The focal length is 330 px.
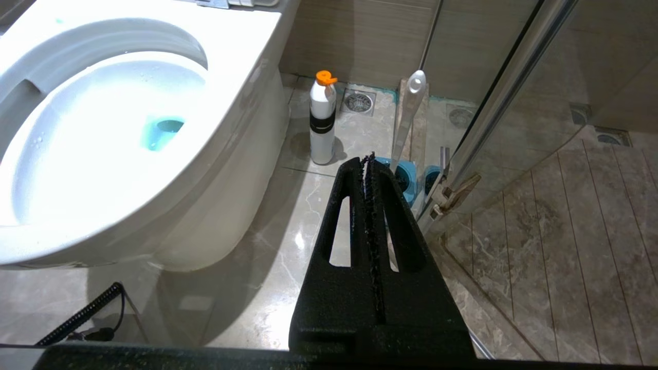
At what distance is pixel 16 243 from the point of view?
330mm

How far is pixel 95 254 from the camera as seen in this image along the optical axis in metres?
0.375

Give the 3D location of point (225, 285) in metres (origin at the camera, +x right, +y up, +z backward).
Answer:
(-0.228, -0.217, -0.726)

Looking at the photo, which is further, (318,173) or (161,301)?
(318,173)

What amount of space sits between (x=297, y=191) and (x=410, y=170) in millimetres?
306

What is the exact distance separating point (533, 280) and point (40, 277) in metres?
1.110

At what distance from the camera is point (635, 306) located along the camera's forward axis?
706mm

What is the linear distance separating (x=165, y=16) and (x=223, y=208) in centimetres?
35.3

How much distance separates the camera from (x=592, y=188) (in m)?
0.882

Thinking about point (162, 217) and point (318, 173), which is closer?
point (162, 217)

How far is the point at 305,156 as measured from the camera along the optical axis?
0.910m

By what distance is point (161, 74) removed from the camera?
23.57 inches

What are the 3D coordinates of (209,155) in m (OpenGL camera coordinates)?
(-0.159, 0.041, -0.439)

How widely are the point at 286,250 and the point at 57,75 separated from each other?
530mm

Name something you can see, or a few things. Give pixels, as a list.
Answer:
- glass shower door (509,87)

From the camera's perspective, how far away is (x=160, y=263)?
2.319 ft

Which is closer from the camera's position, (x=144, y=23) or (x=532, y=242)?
(x=144, y=23)

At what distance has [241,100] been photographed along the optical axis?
0.483 m
